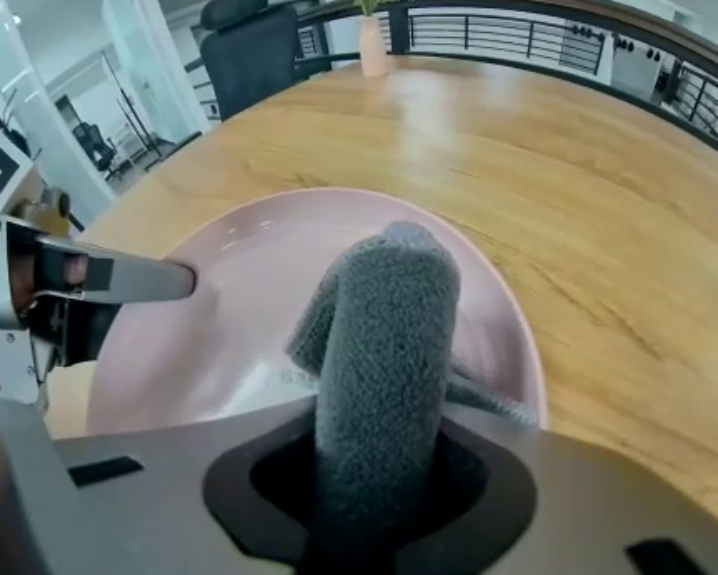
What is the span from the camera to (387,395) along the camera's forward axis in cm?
6.5

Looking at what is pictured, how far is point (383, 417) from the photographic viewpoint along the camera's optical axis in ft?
0.211

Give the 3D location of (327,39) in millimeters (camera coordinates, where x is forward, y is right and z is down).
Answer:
(4215, -840, -5591)

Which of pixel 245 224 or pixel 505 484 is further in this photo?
pixel 245 224

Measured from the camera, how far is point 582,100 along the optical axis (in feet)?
0.973

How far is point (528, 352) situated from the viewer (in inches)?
3.47

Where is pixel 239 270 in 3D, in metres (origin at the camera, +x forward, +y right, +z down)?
(0.181, -0.090, -0.012)

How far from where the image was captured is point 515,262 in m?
0.152

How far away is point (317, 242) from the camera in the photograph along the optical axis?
0.581ft

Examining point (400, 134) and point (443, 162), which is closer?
point (443, 162)

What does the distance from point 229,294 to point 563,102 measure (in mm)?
567

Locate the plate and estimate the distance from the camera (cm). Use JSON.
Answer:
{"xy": [207, 317], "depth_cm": 16.6}

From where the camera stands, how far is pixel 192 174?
1.064 ft

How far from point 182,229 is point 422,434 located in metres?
0.298

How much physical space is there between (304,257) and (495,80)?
53.5 centimetres

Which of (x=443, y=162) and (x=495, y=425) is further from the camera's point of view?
(x=443, y=162)

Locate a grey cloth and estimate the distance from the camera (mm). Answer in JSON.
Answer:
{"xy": [378, 367], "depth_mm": 66}

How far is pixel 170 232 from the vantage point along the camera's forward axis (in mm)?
248

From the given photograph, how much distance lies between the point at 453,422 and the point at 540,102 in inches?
19.35
